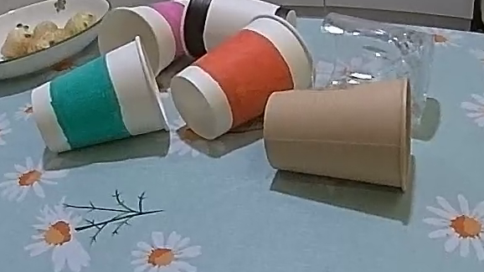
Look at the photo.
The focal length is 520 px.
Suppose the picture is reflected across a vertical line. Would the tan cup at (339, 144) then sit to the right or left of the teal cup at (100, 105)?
left
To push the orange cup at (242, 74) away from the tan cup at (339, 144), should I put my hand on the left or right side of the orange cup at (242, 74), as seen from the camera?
right
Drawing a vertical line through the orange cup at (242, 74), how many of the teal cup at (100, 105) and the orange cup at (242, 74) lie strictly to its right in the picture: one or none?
none
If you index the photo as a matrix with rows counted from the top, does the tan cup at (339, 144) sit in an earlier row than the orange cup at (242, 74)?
no
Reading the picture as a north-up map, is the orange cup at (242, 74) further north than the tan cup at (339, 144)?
yes
